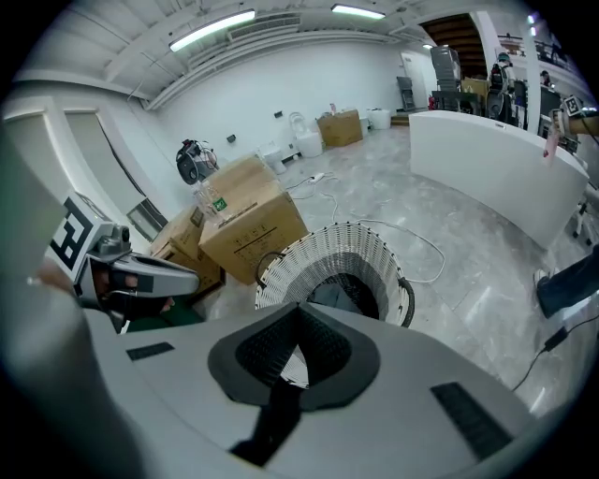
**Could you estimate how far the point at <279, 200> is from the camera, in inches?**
26.9 inches.

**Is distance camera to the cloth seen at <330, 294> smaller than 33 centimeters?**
No.

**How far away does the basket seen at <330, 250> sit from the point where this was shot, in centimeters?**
52.0 centimeters.

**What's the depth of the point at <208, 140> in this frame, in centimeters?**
226.8 centimeters.

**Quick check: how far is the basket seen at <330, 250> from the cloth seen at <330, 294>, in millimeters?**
173 millimeters.

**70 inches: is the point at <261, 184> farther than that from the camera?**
No.

